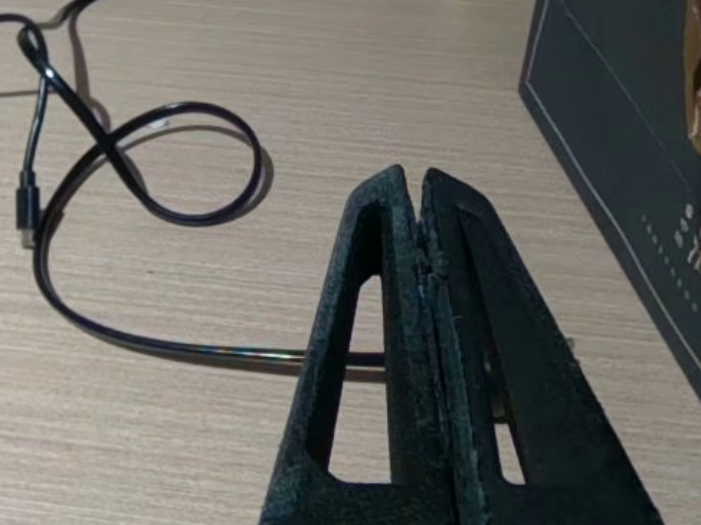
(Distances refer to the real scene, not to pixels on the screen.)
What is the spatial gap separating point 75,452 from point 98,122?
15.2 cm

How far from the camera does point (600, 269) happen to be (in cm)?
33.3

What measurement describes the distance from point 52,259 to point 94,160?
2.16 inches

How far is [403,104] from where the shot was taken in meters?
0.399

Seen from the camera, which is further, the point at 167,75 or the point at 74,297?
the point at 167,75

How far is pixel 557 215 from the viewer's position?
0.352m

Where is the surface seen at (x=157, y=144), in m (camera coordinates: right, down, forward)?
(-0.078, -0.047, 0.373)

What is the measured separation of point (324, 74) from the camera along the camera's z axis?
41.3 centimetres

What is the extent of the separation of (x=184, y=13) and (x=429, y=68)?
0.124 meters

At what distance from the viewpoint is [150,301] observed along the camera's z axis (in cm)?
31.3

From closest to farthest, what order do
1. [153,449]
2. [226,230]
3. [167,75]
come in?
[153,449]
[226,230]
[167,75]

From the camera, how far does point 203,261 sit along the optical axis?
1.074 ft

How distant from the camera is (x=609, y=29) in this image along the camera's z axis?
313 mm

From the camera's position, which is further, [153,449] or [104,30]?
[104,30]

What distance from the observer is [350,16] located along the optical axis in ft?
1.481

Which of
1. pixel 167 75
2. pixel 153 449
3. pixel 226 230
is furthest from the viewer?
pixel 167 75

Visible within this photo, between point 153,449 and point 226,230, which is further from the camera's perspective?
point 226,230

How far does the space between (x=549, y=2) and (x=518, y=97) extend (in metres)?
0.052

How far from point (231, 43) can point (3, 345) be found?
19.3 cm

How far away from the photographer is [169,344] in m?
0.296

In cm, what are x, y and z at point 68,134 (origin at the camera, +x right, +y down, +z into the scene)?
(-11.5, -5.2, 37.7)

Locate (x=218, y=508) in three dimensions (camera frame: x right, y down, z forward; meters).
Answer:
(-0.037, 0.068, 0.258)
